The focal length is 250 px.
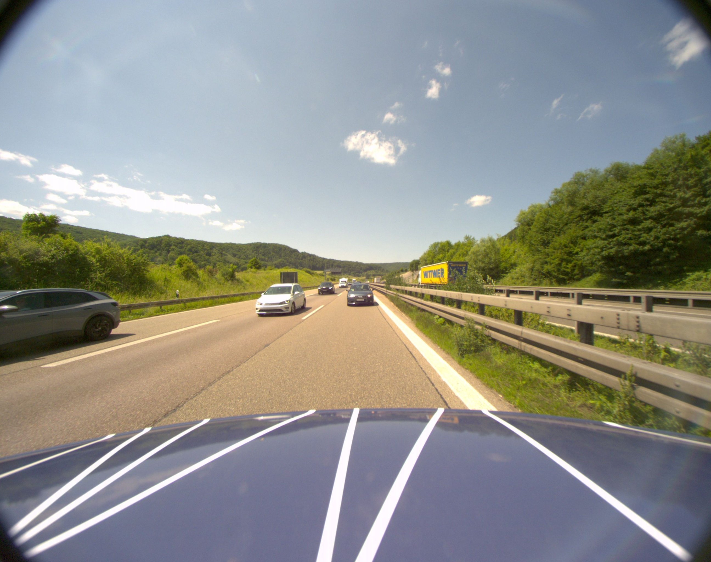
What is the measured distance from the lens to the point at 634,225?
2093 cm

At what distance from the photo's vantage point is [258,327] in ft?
31.9

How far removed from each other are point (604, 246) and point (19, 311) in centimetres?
3457

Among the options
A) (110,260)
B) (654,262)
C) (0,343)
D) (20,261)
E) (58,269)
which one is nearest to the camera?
(0,343)

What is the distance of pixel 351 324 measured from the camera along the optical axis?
378 inches

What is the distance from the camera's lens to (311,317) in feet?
38.7

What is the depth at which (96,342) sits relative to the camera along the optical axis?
24.5ft

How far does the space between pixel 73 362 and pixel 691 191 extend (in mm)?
33948

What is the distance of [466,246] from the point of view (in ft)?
210

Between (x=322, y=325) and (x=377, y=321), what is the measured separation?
7.22ft

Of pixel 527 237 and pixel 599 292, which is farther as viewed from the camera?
pixel 527 237

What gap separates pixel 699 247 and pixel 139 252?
4368 cm

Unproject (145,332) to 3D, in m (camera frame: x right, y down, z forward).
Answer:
(-7.92, 1.83, 9.36)

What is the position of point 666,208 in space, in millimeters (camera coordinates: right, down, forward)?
(23060, -5612, 18598)

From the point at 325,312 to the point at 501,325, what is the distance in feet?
31.6

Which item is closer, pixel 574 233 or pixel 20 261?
pixel 20 261

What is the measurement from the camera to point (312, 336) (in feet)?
25.2

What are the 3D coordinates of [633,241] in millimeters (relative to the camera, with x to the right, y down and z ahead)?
(22375, -3408, 20173)

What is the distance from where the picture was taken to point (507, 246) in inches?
1756

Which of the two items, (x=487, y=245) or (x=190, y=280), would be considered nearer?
(x=190, y=280)

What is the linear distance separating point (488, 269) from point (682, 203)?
84.8ft

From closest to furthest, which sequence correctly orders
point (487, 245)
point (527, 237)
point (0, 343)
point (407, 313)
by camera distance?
point (0, 343) < point (407, 313) < point (527, 237) < point (487, 245)

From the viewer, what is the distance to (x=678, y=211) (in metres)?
18.3
